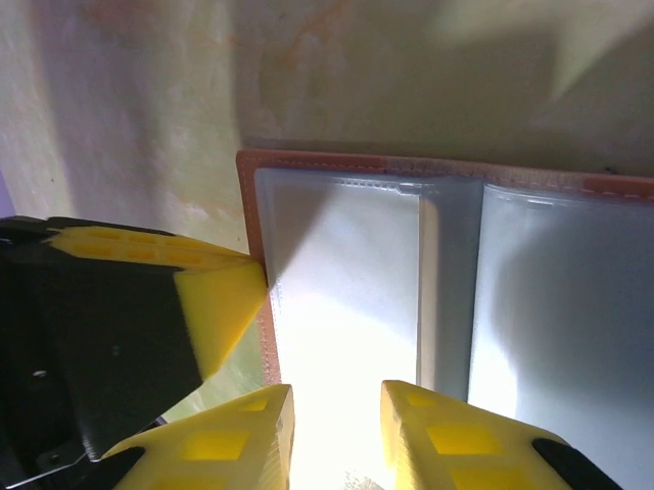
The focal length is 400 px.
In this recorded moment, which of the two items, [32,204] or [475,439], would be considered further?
[32,204]

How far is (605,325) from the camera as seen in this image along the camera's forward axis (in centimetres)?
7.1

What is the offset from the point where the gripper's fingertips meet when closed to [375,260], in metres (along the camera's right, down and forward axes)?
(0.010, -0.033, 0.006)

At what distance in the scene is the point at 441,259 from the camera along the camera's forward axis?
0.085 meters

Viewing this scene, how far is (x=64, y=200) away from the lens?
29.8 centimetres

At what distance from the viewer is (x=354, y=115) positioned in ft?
0.336

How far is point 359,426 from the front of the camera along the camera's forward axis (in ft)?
0.427

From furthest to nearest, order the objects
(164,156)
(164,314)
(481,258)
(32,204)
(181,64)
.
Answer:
(32,204), (164,156), (181,64), (164,314), (481,258)

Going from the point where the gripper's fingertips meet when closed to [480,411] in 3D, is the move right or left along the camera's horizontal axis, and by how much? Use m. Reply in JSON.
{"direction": "right", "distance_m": 0.026}

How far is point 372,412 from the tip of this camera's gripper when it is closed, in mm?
36

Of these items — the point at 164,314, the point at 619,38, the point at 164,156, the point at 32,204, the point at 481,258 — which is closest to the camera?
the point at 619,38

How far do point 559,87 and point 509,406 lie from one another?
6.7cm

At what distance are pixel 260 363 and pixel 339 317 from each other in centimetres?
7.8

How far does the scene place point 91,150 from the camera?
9.11 inches

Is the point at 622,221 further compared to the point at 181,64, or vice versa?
the point at 181,64

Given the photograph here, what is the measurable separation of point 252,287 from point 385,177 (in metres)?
0.062

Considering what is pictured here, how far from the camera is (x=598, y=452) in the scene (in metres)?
0.078

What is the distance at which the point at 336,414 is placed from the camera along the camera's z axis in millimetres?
137

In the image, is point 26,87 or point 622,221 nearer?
point 622,221

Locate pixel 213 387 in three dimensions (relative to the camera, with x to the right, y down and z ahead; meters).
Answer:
(-0.066, 0.080, 0.224)

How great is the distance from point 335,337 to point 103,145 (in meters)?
0.178

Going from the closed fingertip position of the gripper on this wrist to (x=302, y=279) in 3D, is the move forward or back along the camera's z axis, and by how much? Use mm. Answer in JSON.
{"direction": "forward", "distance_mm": 29}

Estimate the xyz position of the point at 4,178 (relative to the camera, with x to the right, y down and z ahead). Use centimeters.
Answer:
(-34.9, -7.3, 42.2)

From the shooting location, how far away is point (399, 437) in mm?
71

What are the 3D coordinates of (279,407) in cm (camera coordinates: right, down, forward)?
(-1.0, 3.1, 7.7)

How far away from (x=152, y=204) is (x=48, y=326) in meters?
0.115

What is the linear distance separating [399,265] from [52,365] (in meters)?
0.091
